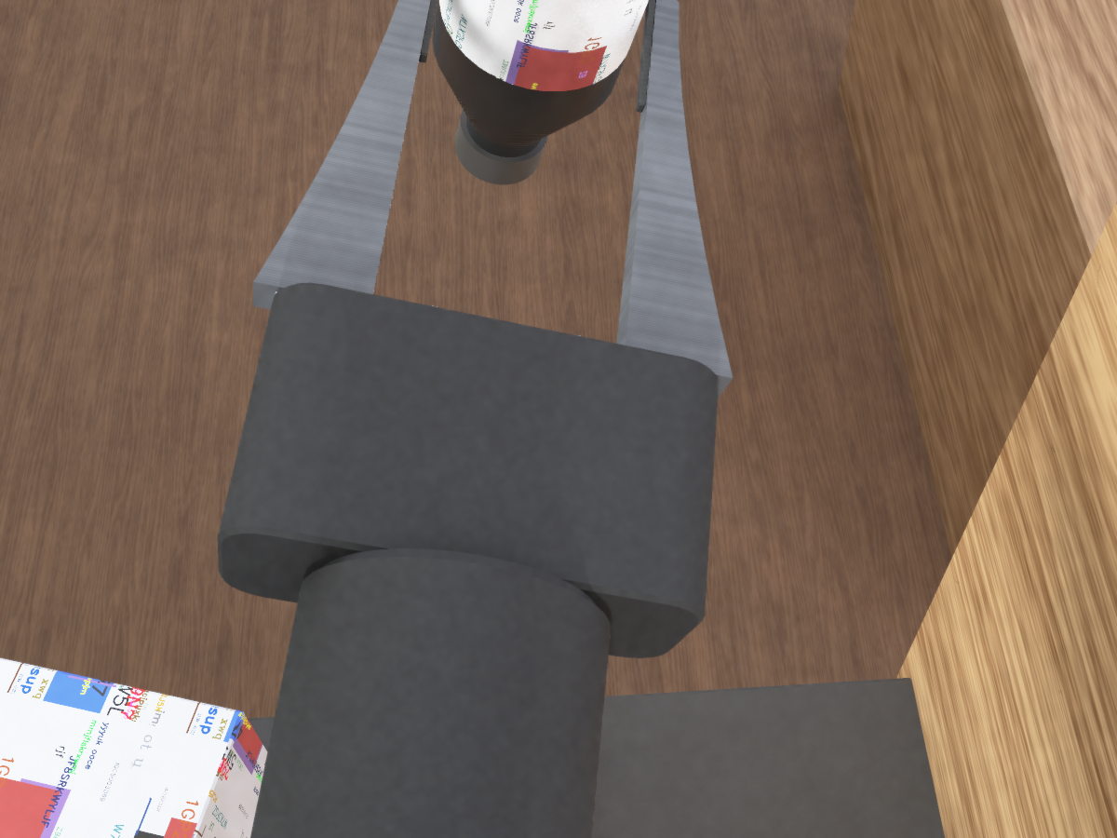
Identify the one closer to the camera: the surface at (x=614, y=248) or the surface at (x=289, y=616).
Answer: the surface at (x=289, y=616)
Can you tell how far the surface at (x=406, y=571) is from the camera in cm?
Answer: approx. 27.1 centimetres
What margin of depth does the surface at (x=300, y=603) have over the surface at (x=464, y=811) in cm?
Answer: approx. 3.8 centimetres
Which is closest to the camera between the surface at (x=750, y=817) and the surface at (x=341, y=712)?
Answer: the surface at (x=341, y=712)
